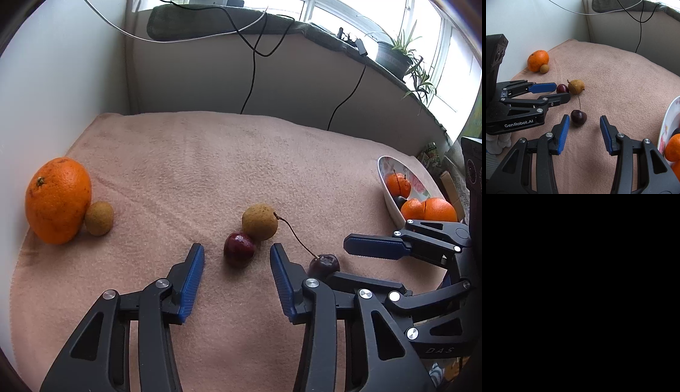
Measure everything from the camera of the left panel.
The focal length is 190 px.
Depth estimate for the pink blanket @ (241, 157), please. (in m) Digits only.
0.196

Depth estimate for point (161, 250), please. (in m) Digits only.
0.120

Depth estimate for the round brown fruit @ (260, 221), please. (in m) Digits only.
0.125

Depth estimate for the small brown fruit @ (98, 219), please. (in m) Digits only.
0.109

Depth estimate for point (336, 237), please. (in m) Digits only.
0.151

Depth estimate for the dark red cherry @ (240, 249), please. (in m) Digits only.
0.116

What depth does the camera see point (239, 337) at (m)? Digits only.
0.091

